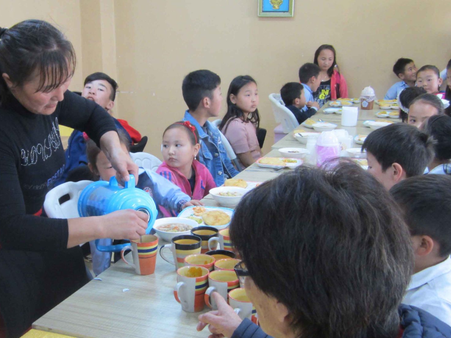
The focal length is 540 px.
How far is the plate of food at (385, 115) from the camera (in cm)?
516.0
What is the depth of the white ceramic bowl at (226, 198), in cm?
245.3
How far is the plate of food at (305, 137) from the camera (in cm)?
411.3
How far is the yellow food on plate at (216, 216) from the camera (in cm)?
212.9
